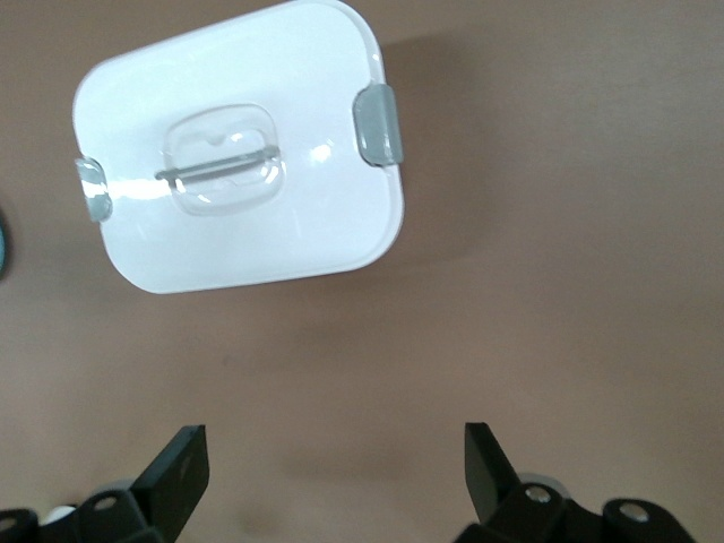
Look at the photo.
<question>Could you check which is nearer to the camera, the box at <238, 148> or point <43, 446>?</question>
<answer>the box at <238, 148></answer>
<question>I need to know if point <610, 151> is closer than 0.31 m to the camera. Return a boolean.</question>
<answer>false</answer>
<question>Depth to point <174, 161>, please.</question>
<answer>0.43 m</answer>
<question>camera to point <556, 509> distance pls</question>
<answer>0.10 m</answer>
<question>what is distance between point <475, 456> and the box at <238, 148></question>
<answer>0.36 m</answer>
